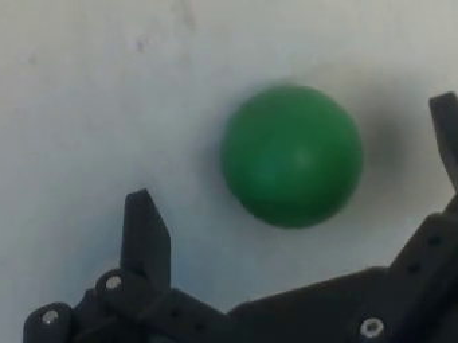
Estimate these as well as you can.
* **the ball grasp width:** 4.4 cm
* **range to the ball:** 23.8 cm
